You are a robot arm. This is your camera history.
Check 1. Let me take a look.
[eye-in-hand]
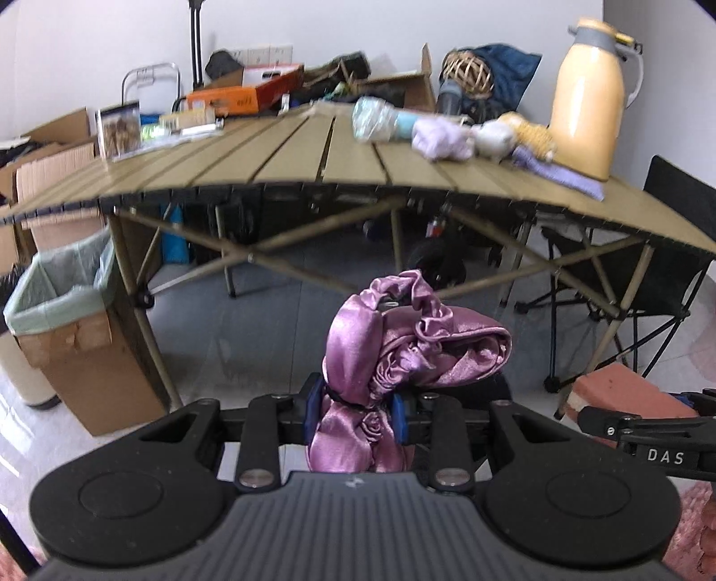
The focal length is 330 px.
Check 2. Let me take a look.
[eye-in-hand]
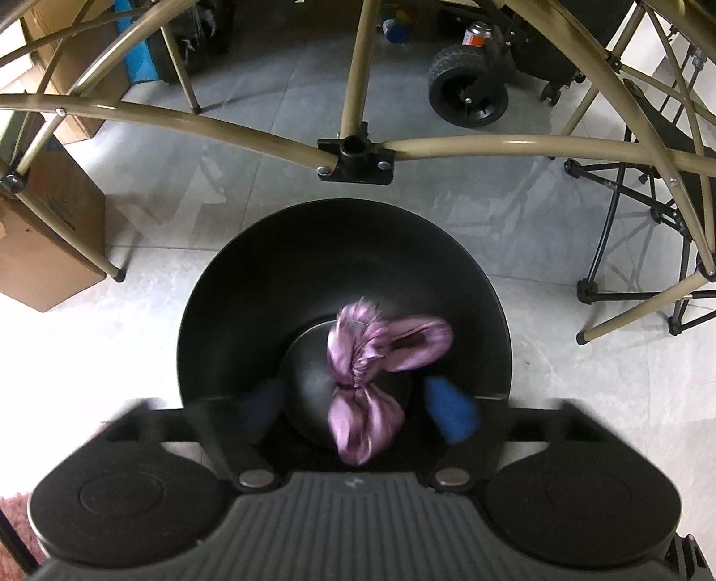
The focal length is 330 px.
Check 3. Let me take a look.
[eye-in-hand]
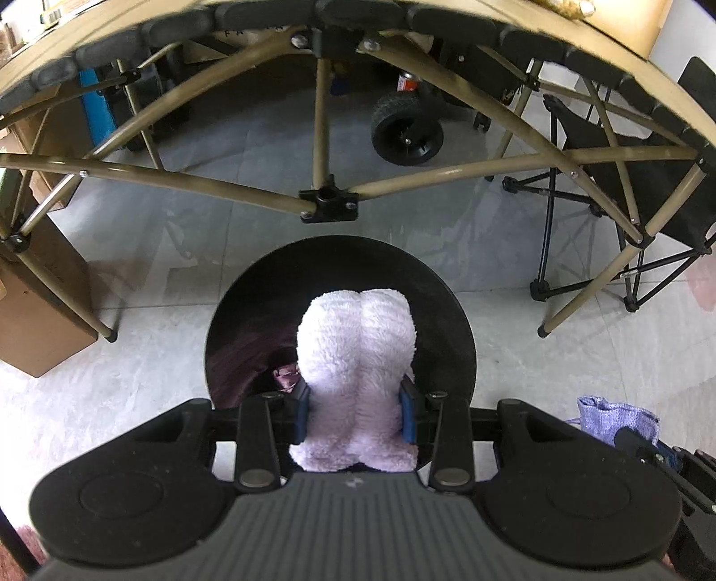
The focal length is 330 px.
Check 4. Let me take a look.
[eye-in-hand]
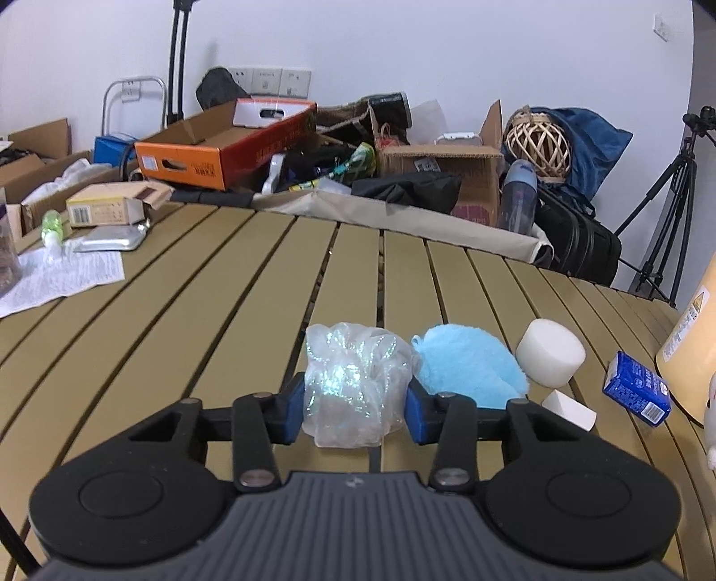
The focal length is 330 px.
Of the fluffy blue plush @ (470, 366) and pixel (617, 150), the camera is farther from pixel (617, 150).
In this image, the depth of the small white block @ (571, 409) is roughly 19.7 cm.
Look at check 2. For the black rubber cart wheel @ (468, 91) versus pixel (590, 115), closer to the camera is the black rubber cart wheel @ (468, 91).
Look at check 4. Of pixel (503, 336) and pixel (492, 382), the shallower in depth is pixel (492, 382).
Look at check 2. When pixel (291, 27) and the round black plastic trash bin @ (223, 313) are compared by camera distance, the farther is pixel (291, 27).
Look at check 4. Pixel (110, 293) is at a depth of 25.0 cm.
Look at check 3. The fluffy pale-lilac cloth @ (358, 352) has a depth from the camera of 13.1 cm.
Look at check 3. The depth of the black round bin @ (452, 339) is 29.2 cm.
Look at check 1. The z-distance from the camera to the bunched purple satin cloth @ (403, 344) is 12.8 cm.
